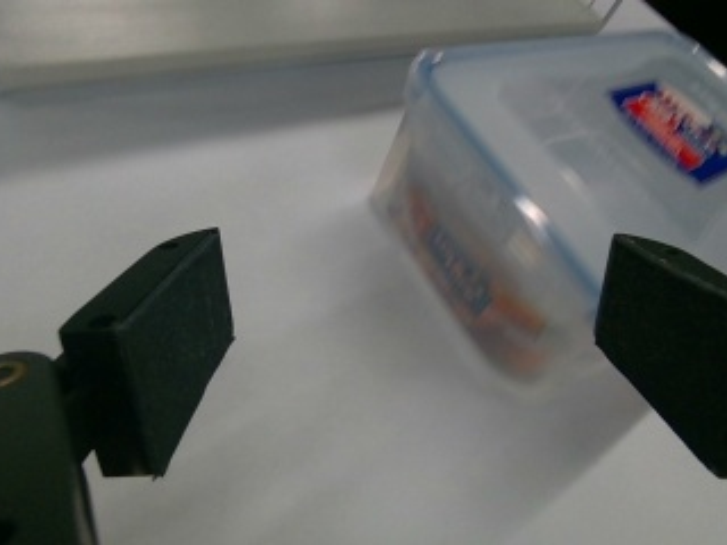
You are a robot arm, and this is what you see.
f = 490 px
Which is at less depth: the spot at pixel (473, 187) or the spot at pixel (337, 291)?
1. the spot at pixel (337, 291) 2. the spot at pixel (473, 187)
2
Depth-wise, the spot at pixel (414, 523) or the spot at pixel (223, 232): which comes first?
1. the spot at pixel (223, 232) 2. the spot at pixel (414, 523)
2
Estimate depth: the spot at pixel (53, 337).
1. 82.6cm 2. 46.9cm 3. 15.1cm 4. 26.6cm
3
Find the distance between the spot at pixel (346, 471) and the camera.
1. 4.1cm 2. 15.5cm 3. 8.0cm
2
